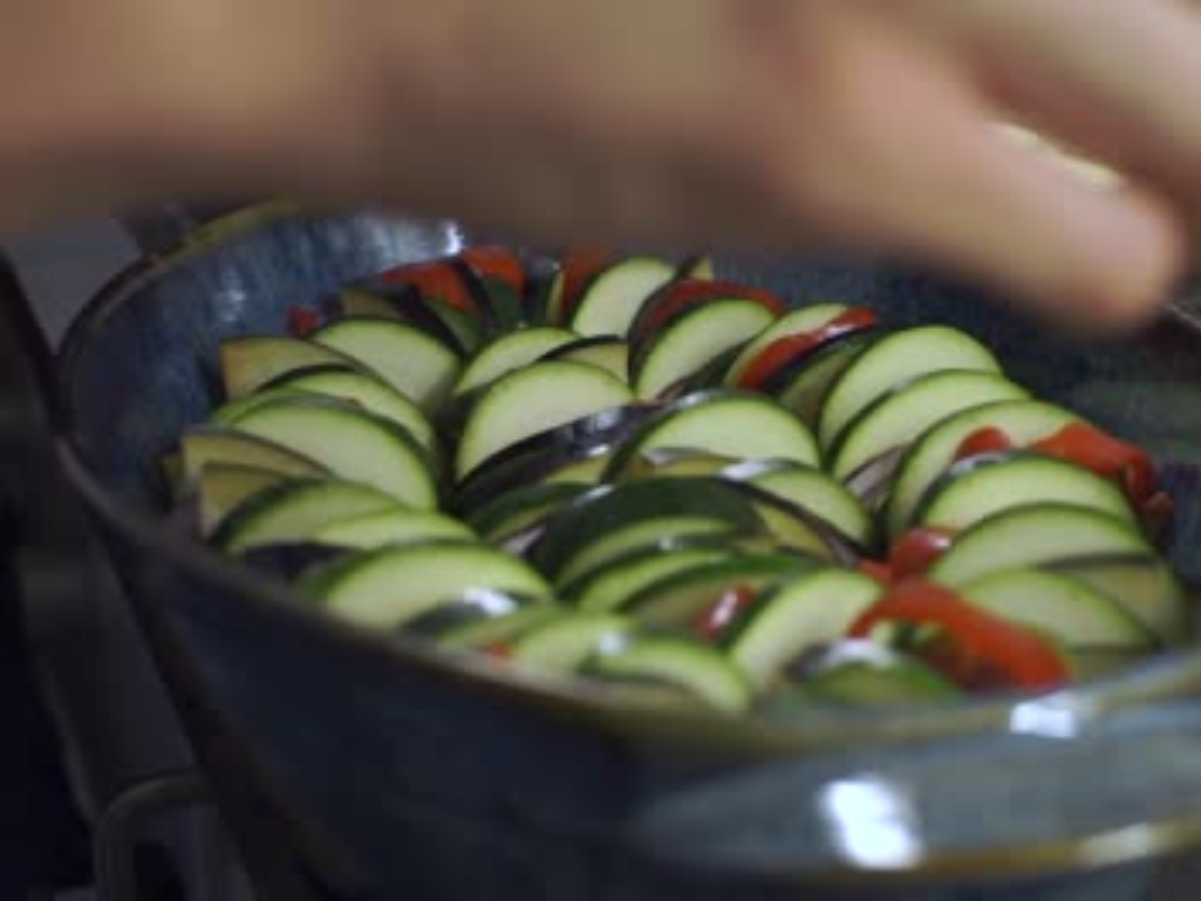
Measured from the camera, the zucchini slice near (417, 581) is 69.4 cm away.
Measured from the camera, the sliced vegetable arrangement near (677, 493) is 73.3 cm away.
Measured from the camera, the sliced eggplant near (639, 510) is 72.8 cm away.
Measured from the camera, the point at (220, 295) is 84.8 cm away.
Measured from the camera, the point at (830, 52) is 53.1 cm away.
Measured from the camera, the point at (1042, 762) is 59.5 cm away.
